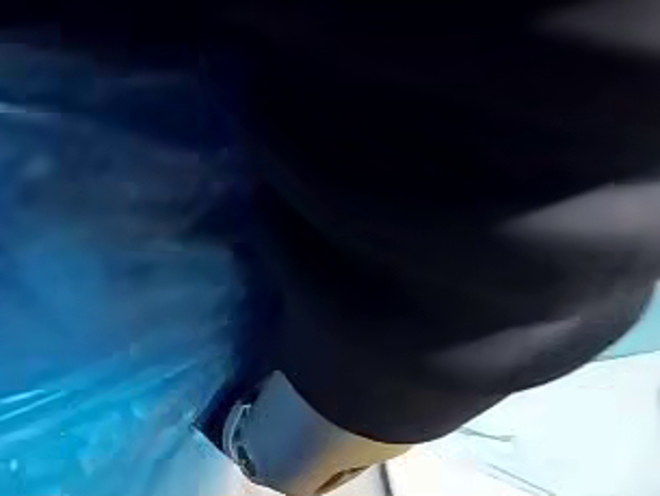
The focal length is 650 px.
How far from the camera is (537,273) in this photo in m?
0.068

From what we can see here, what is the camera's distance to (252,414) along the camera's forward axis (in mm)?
97

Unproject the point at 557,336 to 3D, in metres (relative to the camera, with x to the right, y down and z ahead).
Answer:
(0.026, 0.011, 0.081)

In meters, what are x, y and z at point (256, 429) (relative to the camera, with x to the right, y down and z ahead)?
(-0.011, 0.028, 0.097)

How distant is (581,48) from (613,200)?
16 millimetres

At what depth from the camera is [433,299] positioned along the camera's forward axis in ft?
0.240

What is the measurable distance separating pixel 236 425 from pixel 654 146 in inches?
2.61

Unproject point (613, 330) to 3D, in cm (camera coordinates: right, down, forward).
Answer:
(3.4, 1.1, 8.7)

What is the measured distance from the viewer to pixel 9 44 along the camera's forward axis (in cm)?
10.0

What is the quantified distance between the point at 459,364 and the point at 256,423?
0.111 feet

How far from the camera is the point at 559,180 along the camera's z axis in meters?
0.064

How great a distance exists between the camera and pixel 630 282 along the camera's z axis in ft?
0.238

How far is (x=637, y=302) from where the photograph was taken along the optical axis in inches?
3.41

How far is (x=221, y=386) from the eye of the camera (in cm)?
9.7

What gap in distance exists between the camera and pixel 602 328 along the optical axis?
3.34 inches
